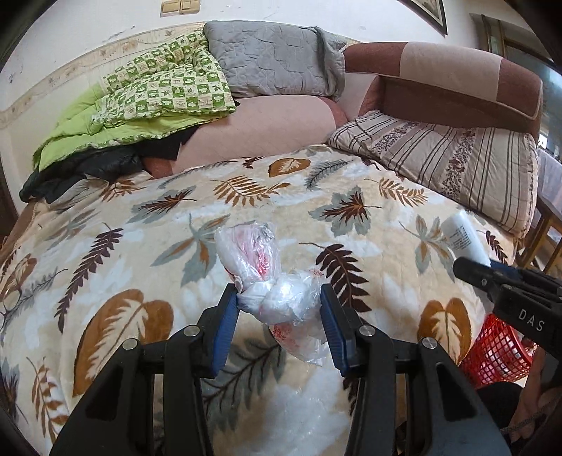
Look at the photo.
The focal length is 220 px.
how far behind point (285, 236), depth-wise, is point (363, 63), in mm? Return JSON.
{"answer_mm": 394}

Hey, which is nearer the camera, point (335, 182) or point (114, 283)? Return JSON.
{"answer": "point (114, 283)"}

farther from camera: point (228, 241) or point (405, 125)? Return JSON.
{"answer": "point (405, 125)"}

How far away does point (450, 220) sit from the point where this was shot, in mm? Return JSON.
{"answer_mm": 141}

